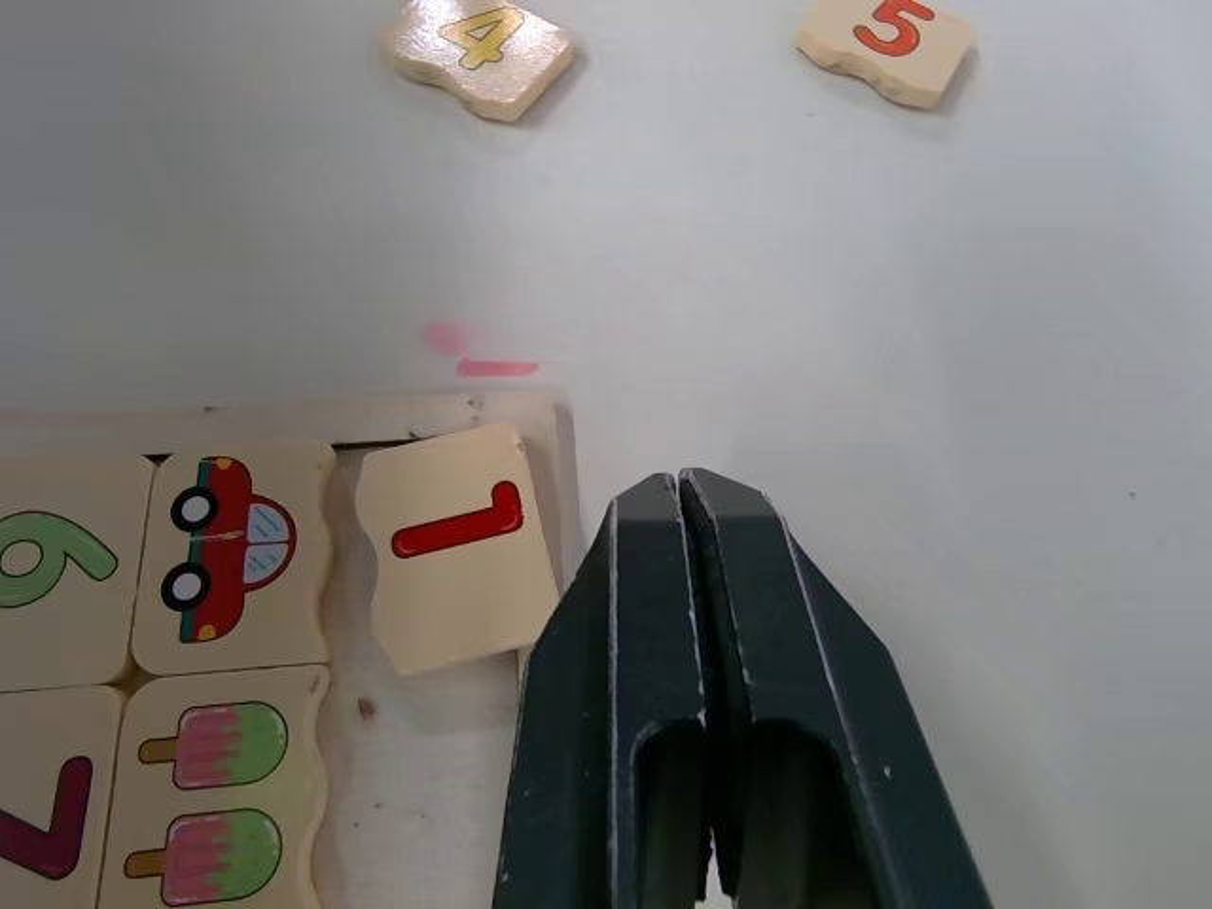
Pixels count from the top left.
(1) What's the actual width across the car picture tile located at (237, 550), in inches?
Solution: That'd be about 1.1 inches.
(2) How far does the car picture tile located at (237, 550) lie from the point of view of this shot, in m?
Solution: The depth is 0.115 meters.
